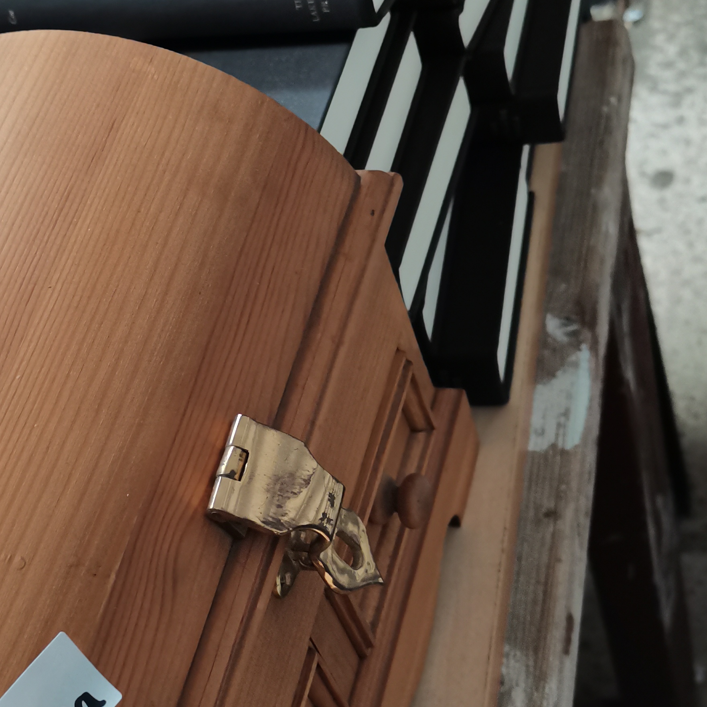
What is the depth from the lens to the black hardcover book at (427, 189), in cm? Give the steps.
Edge pixels: (459, 70), (400, 286)
Real size across the line of sight: about 13.1 cm
Apparent size = sqrt((459 - 400)^2 + (286 - 70)^2) = 224 px
Focal length: about 1340 px
Depth = focal length * real size / apparent size = 1340 * 13.1 / 224 = 78.4 cm
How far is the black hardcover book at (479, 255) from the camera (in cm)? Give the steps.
Edge pixels: (507, 141), (474, 404)
Real size across the line of sight: about 16.2 cm
Apparent size = sqrt((507 - 474)^2 + (404 - 141)^2) = 265 px
Depth = focal length * real size / apparent size = 1340 * 16.2 / 265 = 81.9 cm
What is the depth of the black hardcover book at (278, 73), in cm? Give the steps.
Edge pixels: (186, 51), (390, 18)
Real size across the line of sight: about 11.1 cm
Apparent size = sqrt((390 - 186)^2 + (51 - 18)^2) = 207 px
Depth = focal length * real size / apparent size = 1340 * 11.1 / 207 = 71.9 cm
